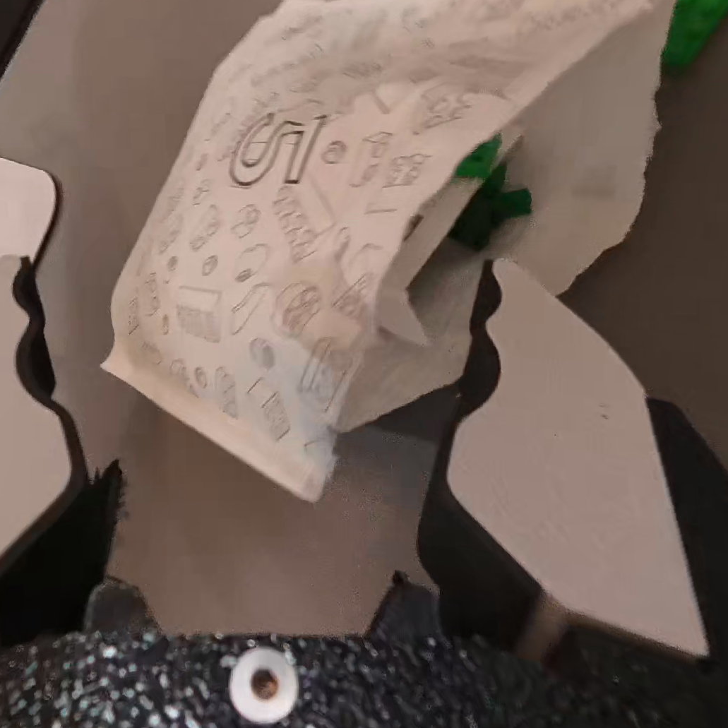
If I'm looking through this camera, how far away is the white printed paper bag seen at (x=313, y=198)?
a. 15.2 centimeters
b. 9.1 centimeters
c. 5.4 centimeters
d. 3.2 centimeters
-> a
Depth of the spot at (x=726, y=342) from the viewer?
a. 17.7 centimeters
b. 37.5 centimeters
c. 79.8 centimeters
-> a
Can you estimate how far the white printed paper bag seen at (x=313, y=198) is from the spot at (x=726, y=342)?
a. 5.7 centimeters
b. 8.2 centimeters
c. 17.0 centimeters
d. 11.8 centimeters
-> d
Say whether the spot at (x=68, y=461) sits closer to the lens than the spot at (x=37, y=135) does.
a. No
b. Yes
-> b
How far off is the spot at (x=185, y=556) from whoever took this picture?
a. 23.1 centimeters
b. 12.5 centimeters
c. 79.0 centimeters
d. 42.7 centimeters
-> a
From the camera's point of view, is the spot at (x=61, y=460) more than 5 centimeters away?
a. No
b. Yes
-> b
